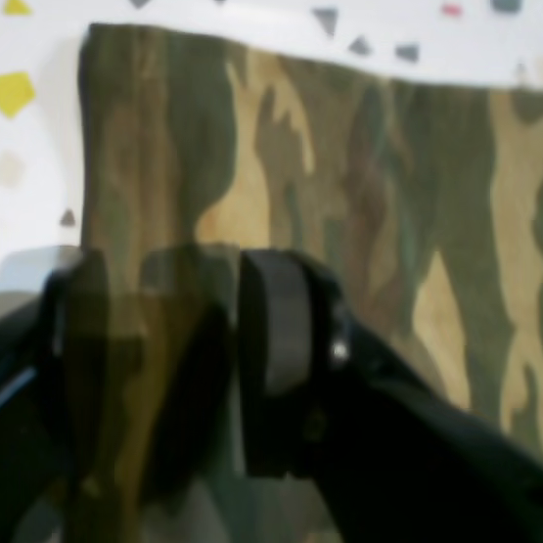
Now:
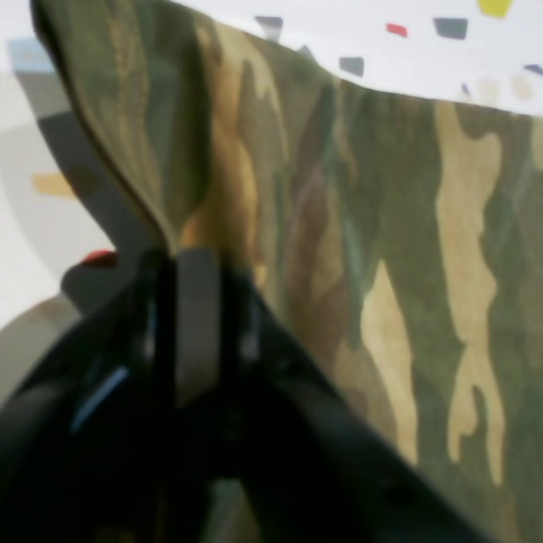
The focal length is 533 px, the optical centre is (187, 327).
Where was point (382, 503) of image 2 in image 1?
on the gripper
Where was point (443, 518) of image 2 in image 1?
on the gripper
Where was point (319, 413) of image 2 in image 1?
on the gripper
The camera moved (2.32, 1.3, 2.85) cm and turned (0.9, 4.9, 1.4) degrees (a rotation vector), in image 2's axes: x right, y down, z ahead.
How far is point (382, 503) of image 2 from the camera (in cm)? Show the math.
Match in image 1: it moves with the camera, so can't triangulate
Estimated depth ≈ 6.3 cm
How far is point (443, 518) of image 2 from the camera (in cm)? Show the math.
Match in image 1: it moves with the camera, so can't triangulate
Estimated depth ≈ 6.2 cm
